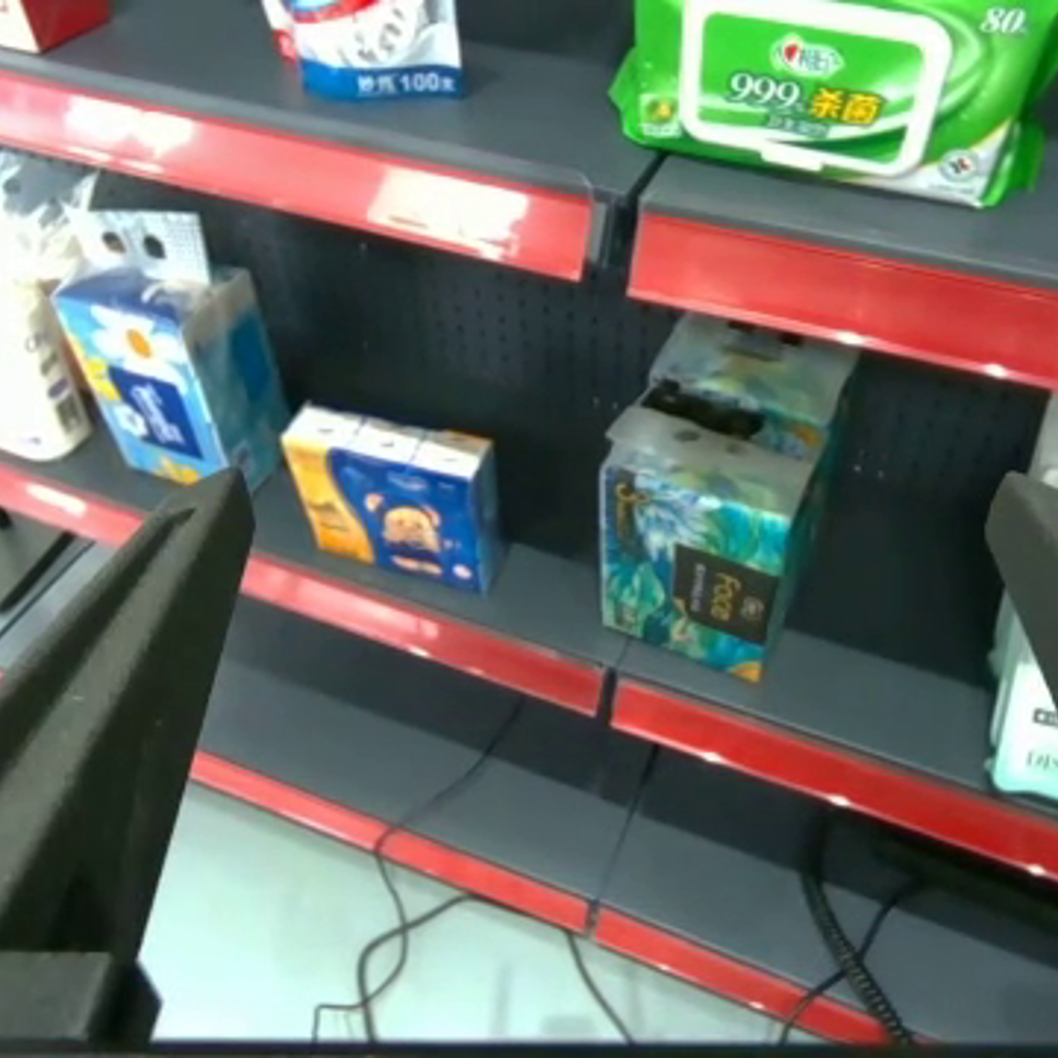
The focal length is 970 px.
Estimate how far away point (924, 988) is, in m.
0.915
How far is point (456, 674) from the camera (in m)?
1.112
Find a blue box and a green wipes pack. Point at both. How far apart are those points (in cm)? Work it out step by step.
Blue box: at (166, 339), depth ≈ 72.6 cm
Green wipes pack: at (871, 92), depth ≈ 41.7 cm
Offset in the image plane ≈ 43.7 cm
Depth offset = 72.6 − 41.7 = 30.9 cm
Total distance = √(offset in the image plane² + depth offset²) = √(43.7² + 30.9²) = 53.5 cm
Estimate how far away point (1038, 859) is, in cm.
66.0
